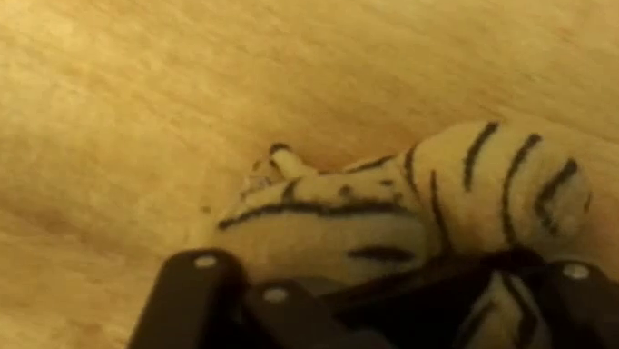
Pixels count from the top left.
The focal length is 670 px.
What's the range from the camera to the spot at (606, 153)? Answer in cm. 16.6
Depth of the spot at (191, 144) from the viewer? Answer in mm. 170
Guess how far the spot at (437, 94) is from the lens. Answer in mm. 164
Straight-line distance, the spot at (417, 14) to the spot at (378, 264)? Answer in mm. 63
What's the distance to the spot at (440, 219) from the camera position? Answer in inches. 5.5
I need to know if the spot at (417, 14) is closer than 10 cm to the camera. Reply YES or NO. NO
